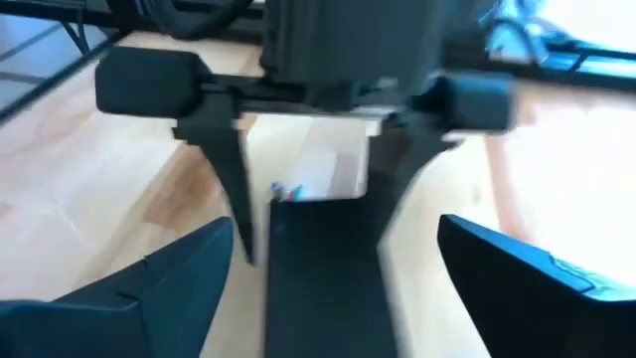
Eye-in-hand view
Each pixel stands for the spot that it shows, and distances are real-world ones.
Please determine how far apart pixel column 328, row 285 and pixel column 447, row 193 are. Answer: 10 cm.
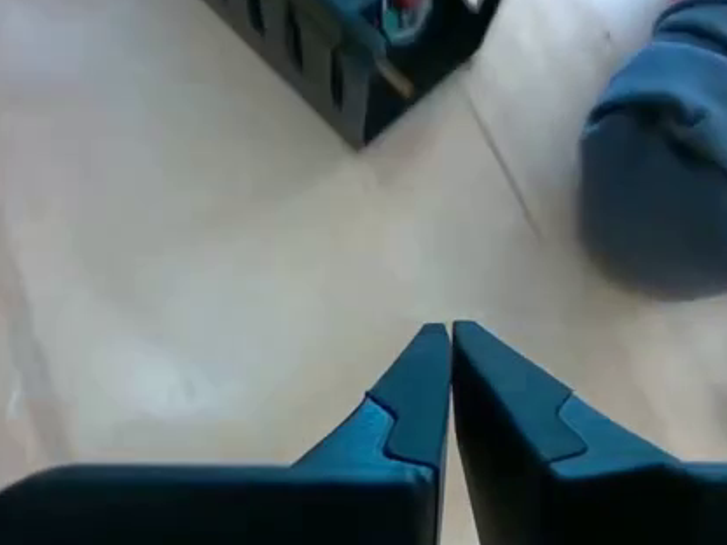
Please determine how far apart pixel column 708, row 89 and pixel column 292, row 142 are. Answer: 9 cm.
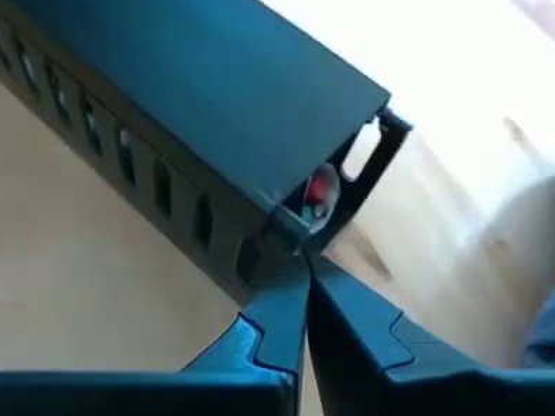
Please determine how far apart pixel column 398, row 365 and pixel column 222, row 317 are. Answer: 8 cm.
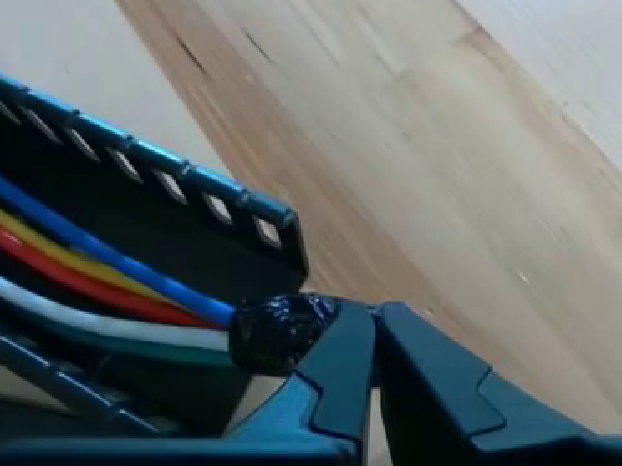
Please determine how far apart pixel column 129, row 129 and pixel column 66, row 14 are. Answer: 5 cm.
